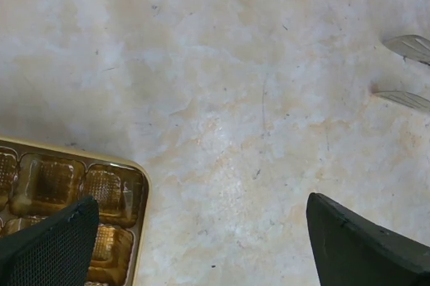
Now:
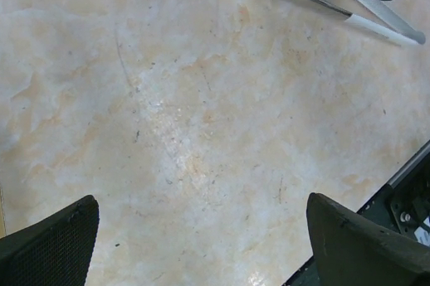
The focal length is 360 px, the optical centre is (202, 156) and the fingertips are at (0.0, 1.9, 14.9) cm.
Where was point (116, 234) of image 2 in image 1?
[215, 256]
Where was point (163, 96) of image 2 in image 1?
[288, 145]
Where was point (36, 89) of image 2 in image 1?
[191, 112]
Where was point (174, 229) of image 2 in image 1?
[264, 267]
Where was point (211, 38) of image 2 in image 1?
[341, 105]
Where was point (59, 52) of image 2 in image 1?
[217, 86]
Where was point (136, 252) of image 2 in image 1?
[227, 278]
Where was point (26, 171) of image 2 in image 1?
[162, 178]
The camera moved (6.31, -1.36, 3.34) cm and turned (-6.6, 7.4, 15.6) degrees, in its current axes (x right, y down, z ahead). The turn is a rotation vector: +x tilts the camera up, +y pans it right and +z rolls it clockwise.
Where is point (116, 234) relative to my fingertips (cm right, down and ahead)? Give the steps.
Match in image 1: (215, 256)
Lens distortion: small
With the camera's turn undone = (215, 256) rotated by (6.6, -7.4, -15.6) degrees = (189, 212)
Parallax in x = 189 - 116 = 73 px
Pixels from centre = 189 - 202 = -13 px
Depth = (focal length * move right - pixels from centre * move ahead) / parallax = (360 * 6.31 - (-13) * 3.34) / 73 = (2271.6 - (-43.42)) / 73 = 2315.02 / 73 = 31.7 cm
Right of the camera = (x - centre x) * depth / focal length = (116 - 202) * 31.7 / 360 = -7.6 cm
Down from the camera = (y - centre y) * depth / focal length = (234 - 156) * 31.7 / 360 = 6.9 cm
Offset = (right, down, depth) - fingertips = (-7.6, 6.9, 31.7) - (0.0, 1.9, 14.9) = (-7.6, 5.0, 16.8) cm
Between the fingers? no
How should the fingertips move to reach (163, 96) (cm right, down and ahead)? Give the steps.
Match in image 1: (288, 145)
Lens distortion: small
With the camera's turn undone = (288, 145) rotated by (6.6, -7.4, -15.6) degrees = (230, 88)
Parallax in x = 230 - 163 = 67 px
Pixels from centre = 230 - 202 = 28 px
Depth = (focal length * move right - pixels from centre * move ahead) / parallax = (360 * 6.31 - 28 * 3.34) / 67 = (2271.6 - 93.52) / 67 = 2178.08 / 67 = 32.5 cm
Right of the camera = (x - centre x) * depth / focal length = (163 - 202) * 32.5 / 360 = -3.5 cm
Down from the camera = (y - centre y) * depth / focal length = (96 - 156) * 32.5 / 360 = -5.4 cm
Offset = (right, down, depth) - fingertips = (-3.5, -5.4, 32.5) - (0.0, 1.9, 14.9) = (-3.5, -7.3, 17.6) cm
Between the fingers? no
